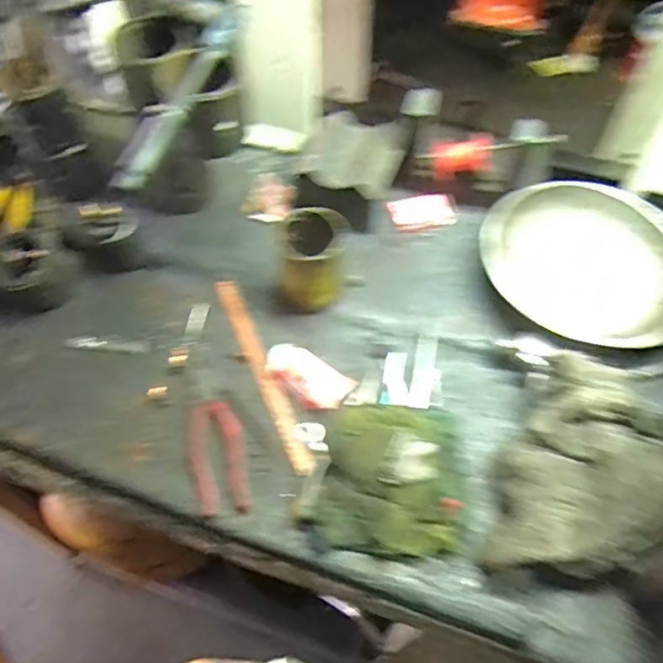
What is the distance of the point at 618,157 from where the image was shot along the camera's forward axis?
42.61 inches

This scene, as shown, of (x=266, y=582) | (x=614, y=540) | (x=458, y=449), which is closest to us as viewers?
(x=614, y=540)

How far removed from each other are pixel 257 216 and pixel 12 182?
1.136 ft

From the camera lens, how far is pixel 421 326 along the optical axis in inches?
27.29

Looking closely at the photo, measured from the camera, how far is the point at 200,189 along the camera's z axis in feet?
2.577

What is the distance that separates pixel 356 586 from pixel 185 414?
0.846ft

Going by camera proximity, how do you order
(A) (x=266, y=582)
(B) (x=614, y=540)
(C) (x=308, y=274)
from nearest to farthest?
(B) (x=614, y=540)
(C) (x=308, y=274)
(A) (x=266, y=582)

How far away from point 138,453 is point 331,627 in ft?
2.687

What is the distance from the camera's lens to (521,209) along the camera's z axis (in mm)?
730

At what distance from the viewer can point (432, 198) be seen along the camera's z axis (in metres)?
0.776

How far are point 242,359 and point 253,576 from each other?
2.373 ft

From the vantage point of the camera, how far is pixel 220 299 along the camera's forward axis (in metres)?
0.713

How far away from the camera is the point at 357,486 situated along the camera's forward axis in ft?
1.835

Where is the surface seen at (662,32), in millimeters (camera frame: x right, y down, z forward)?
(573, -518, 975)

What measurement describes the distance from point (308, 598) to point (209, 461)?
769mm

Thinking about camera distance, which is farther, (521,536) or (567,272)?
(567,272)

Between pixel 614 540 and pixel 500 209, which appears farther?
pixel 500 209

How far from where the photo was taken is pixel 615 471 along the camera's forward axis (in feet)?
1.720

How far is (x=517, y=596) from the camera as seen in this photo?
0.539 m

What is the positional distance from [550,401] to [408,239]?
29.6cm

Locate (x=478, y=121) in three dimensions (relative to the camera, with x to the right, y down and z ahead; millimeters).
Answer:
(359, -513, 1377)

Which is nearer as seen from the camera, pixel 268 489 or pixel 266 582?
pixel 268 489

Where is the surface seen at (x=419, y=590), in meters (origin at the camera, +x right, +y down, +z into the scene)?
(0.085, 0.251, 0.546)
